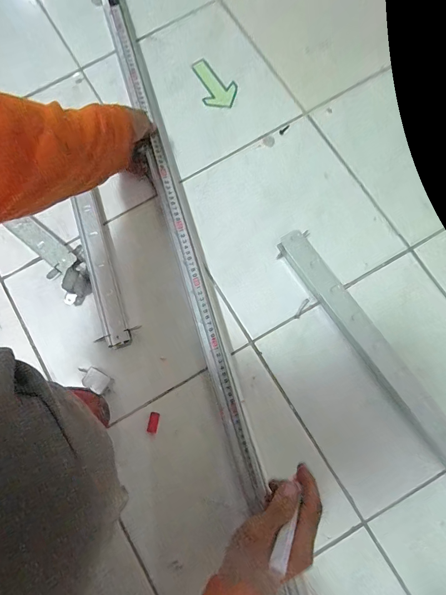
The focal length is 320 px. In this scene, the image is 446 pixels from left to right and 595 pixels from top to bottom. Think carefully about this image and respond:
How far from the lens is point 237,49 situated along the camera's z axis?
63.5 cm

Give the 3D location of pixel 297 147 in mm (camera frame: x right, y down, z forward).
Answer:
(125, -250, 601)

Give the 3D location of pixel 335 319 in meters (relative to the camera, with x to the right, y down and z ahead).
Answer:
(0.170, 0.038, 0.502)

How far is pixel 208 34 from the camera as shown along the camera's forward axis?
64.3 cm

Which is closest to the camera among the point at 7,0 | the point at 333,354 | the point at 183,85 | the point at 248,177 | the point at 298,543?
the point at 298,543

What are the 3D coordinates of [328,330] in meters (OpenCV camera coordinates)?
(0.159, 0.056, 0.497)

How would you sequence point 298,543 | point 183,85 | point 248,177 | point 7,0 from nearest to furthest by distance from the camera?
1. point 298,543
2. point 248,177
3. point 183,85
4. point 7,0

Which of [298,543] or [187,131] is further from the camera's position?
[187,131]

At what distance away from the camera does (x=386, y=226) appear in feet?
1.845

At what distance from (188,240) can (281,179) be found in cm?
19.2

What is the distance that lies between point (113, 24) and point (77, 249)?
436 mm

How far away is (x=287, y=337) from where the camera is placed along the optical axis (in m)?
0.499

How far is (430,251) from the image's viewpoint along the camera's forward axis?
55.7cm

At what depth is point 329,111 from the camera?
2.070 feet

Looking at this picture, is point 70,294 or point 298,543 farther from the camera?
point 70,294

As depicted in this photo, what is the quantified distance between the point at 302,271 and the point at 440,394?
0.911 ft

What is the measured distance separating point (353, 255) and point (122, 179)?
1.348 feet

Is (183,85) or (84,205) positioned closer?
(84,205)

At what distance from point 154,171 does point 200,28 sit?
293mm

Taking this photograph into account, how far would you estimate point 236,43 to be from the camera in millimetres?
634

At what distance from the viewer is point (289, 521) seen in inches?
11.63

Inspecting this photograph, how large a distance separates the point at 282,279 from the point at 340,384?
186 millimetres

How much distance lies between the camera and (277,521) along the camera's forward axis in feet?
0.985
